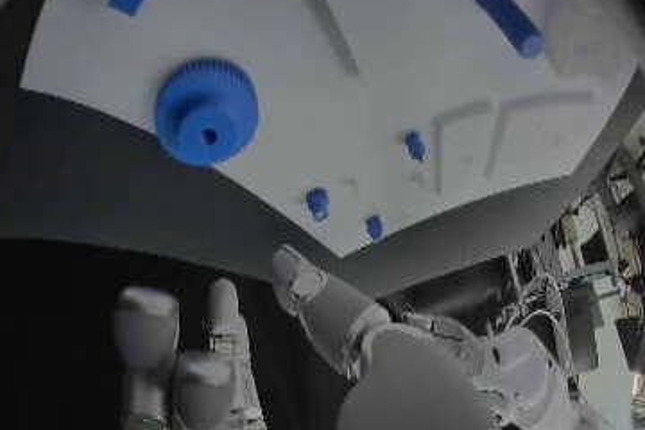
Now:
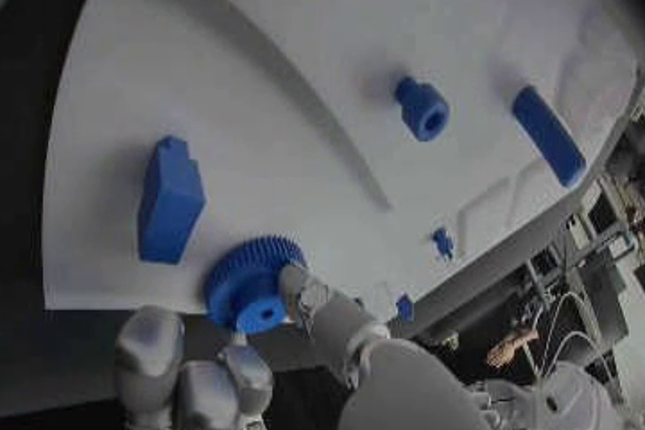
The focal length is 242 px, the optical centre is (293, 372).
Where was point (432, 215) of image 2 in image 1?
[405, 110]
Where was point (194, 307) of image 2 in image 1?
[147, 124]
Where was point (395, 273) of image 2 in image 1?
[365, 175]
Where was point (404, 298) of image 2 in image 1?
[375, 218]
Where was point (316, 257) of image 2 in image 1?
[270, 103]
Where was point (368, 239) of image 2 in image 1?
[333, 105]
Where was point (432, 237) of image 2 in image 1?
[404, 139]
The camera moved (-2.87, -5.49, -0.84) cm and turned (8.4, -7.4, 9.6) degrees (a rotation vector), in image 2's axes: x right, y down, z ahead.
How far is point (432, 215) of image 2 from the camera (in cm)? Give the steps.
Same point in image 1: (405, 110)
Lens distortion: too large to triangulate
Estimated depth ≈ 14.3 cm
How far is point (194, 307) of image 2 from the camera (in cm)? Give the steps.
Same point in image 1: (147, 124)
Lens distortion: too large to triangulate
Estimated depth ≈ 13.3 cm
